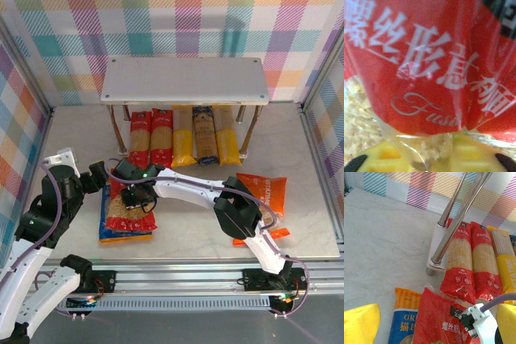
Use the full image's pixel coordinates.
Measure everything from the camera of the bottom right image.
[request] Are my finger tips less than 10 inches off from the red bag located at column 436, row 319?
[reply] yes
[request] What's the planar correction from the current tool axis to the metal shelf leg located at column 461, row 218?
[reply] About 1.7 inches to the right and 1.0 inches up.
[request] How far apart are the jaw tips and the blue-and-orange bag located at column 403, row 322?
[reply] I estimate 9.1 inches.
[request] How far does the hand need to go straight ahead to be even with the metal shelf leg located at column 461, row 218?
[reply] Approx. 7.4 inches.
